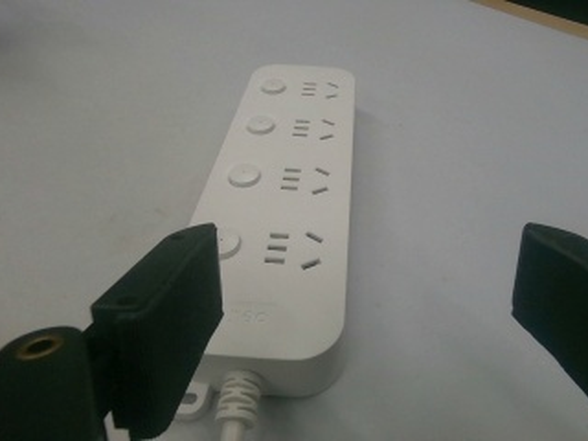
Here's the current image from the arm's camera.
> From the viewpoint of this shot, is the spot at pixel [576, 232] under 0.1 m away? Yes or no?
No
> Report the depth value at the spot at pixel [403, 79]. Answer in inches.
12.6 in
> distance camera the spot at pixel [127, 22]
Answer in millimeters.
403 mm
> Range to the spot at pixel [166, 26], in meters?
0.396 m
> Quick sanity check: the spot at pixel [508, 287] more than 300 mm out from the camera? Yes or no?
No
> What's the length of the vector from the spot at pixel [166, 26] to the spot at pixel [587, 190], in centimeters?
38.4 cm
